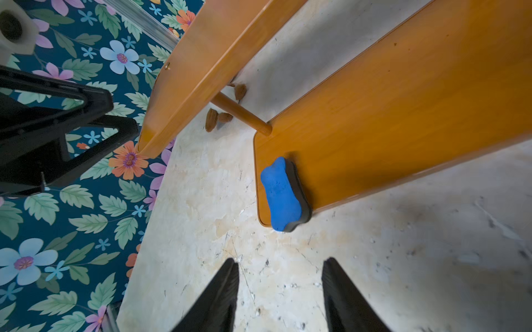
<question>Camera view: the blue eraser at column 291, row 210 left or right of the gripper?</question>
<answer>right</answer>
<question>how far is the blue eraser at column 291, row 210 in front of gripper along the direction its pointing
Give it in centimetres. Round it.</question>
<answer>7</answer>
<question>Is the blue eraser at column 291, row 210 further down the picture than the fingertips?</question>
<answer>no</answer>
